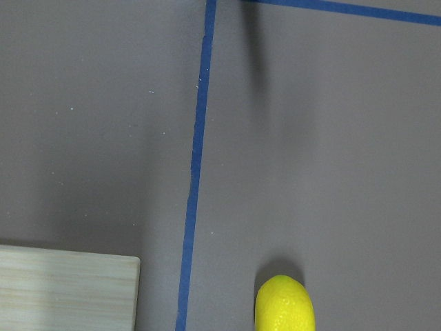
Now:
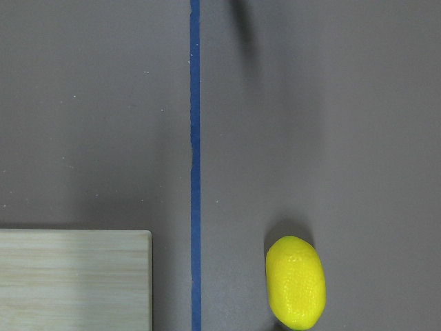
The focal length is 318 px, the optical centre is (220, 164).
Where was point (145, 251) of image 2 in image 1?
[133, 279]
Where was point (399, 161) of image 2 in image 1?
[394, 208]
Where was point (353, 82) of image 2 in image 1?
[359, 125]
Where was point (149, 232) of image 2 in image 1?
[138, 259]
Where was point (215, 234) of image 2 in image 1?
[206, 266]
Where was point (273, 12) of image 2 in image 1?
[288, 46]
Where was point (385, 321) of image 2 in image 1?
out of view
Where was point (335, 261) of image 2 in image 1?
[324, 302]
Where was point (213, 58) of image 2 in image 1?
[222, 85]
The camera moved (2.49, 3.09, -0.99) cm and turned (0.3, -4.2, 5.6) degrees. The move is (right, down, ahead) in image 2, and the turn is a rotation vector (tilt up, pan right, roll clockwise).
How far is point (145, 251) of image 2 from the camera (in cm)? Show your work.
In image 1: (133, 279)
Lens distortion: small
With the camera's turn undone = (133, 279) rotated by (-0.3, 4.2, -5.6) degrees = (169, 286)
Shift in y = 286 - 251 = 35 px
Pixels from centre = 286 - 164 = 122 px
Depth = (focal length × move down - pixels from centre × move ahead) / shift = (318 × 3.09 - 122 × (-0.99)) / 35 = (982.62 - (-120.78)) / 35 = 1103.4 / 35 = 31.5 cm
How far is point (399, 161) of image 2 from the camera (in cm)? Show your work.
In image 1: (394, 208)
Lens distortion: small
With the camera's turn undone = (394, 208) rotated by (-0.3, 4.2, -5.6) degrees = (429, 193)
Shift in y = 193 - 161 = 32 px
Pixels from centre = 193 - 164 = 29 px
Depth = (focal length × move down - pixels from centre × move ahead) / shift = (318 × 3.09 - 29 × (-0.99)) / 32 = (982.62 - (-28.71)) / 32 = 1011.33 / 32 = 31.6 cm
